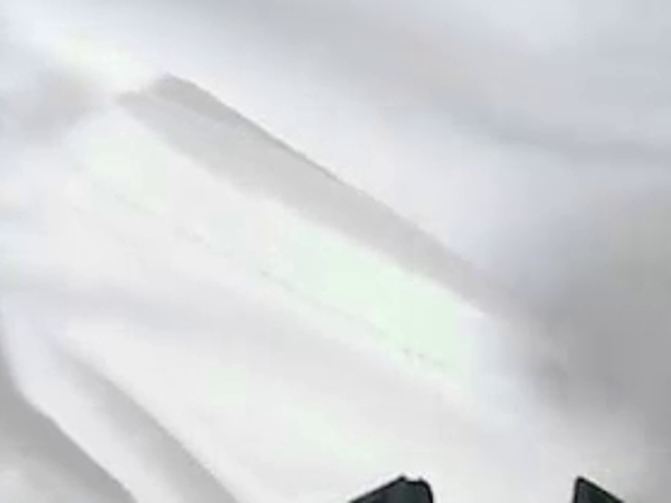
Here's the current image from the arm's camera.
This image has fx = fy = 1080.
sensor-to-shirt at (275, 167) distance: 0.162 m
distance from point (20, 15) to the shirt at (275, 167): 0.040 m
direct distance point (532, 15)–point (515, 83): 0.010 m
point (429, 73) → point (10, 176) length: 0.061 m
